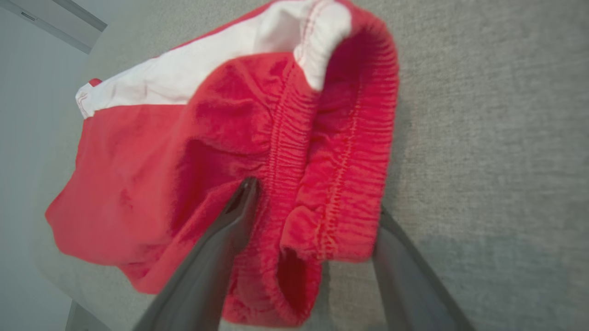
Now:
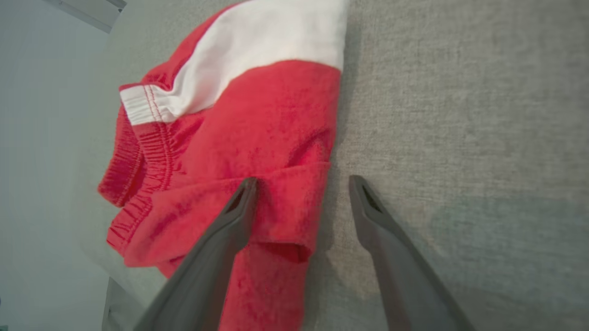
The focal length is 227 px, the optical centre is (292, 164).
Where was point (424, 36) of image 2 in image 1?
out of view
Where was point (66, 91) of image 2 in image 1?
[41, 107]
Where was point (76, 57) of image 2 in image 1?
[55, 74]
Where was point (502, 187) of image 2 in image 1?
[528, 66]
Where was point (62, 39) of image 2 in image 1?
[42, 55]
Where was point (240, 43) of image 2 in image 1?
out of view
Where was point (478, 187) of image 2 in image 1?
[504, 72]
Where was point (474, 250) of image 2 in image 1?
[515, 131]
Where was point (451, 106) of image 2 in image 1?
[461, 12]
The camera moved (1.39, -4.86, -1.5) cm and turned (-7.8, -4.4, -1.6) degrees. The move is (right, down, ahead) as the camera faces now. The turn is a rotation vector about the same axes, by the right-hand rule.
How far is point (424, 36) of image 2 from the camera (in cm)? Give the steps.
Same point in image 1: out of view, so can't triangulate
Estimated depth ≈ 9.6 cm
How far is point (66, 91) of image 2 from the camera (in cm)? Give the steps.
Same point in image 1: (41, 107)
Lens distortion: too large to triangulate
Estimated depth ≈ 66.1 cm
